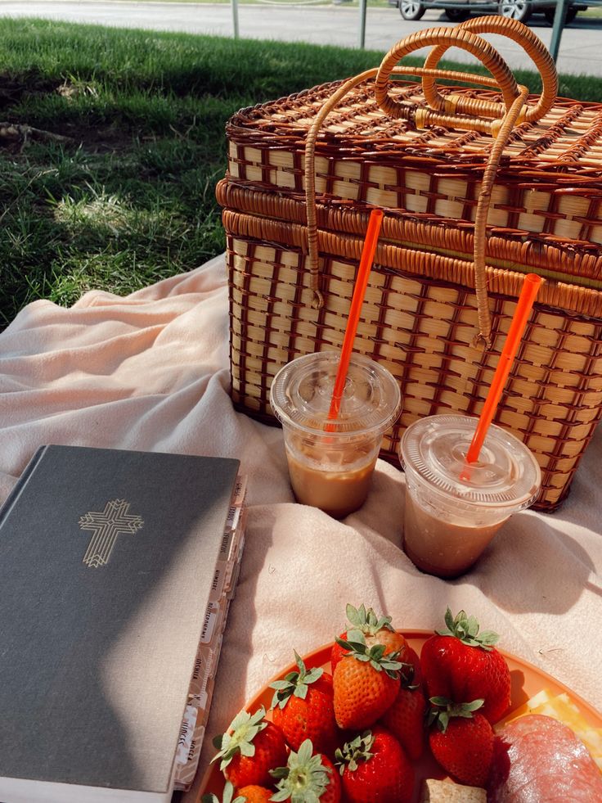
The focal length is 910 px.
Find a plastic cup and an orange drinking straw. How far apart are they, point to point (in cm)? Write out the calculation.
Plastic cup: at (340, 438), depth ~ 62.0 cm
Orange drinking straw: at (356, 309), depth ~ 60.1 cm
Gap in the image plane ~ 8.7 cm
Depth gap = 62.0 - 60.1 = 1.9 cm
Total distance = sqrt(gap in the image plane**2 + depth gap**2) = sqrt(8.7**2 + 1.9**2) = 8.9 cm
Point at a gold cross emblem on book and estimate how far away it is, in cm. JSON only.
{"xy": [107, 530], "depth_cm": 60.0}
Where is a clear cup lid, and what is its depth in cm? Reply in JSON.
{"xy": [478, 477], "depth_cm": 59.1}
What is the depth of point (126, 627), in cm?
54.2
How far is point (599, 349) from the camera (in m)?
0.599
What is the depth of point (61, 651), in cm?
52.9
